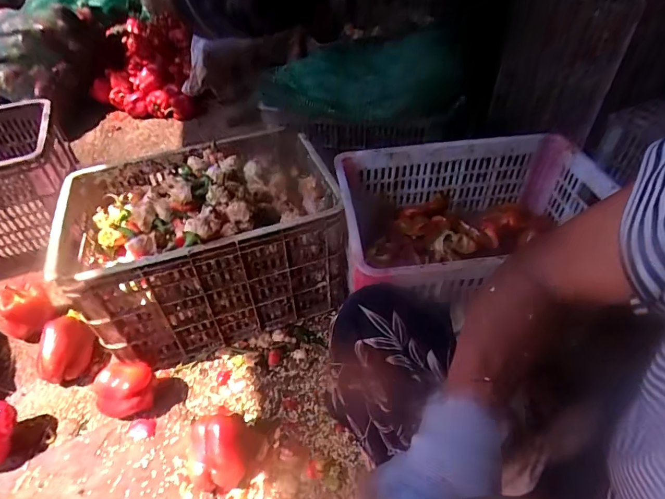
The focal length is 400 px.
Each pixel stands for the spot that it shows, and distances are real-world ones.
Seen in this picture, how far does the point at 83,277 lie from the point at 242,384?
1.178ft

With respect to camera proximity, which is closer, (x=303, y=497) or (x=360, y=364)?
(x=360, y=364)

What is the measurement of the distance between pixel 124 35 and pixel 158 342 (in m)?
1.78

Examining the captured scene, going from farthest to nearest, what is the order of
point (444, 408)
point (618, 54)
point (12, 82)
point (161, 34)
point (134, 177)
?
point (161, 34) > point (12, 82) > point (618, 54) > point (134, 177) > point (444, 408)

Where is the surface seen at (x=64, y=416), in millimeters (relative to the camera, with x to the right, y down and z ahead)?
(-521, 324, 779)

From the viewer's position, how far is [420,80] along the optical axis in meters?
0.97

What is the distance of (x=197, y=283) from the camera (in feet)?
2.42

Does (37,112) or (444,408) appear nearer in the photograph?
(444,408)

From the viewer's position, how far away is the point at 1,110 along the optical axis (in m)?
1.15

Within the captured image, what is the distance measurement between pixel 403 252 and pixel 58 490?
75.0 cm

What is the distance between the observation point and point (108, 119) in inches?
67.74

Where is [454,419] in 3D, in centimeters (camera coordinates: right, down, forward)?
(8.6, 12.1, 28.4)

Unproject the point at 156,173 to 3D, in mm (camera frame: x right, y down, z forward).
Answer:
(-405, -175, 922)

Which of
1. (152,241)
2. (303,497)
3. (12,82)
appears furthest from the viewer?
(12,82)

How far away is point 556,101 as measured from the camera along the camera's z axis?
1.22m

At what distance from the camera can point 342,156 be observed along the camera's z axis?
2.840 feet

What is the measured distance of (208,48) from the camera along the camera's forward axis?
65.14 inches

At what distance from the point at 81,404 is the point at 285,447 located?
0.42 metres

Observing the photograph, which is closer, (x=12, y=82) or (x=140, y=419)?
(x=140, y=419)

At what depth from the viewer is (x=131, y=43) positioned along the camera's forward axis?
6.372 ft

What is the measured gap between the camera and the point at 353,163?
2.882 ft

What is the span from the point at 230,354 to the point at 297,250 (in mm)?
275

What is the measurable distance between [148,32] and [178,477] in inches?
83.30
